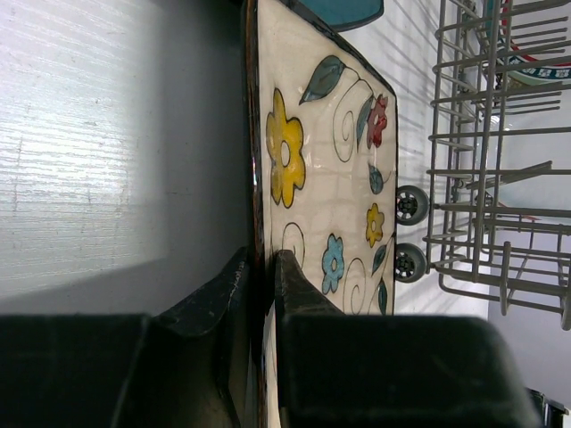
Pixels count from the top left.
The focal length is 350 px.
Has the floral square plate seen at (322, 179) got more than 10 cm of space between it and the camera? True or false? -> True
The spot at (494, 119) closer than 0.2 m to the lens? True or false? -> False
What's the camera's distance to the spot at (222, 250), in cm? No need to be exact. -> 16
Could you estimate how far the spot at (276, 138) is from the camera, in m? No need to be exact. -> 0.15
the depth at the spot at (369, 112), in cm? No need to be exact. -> 24
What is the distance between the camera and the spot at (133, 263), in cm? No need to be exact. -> 13
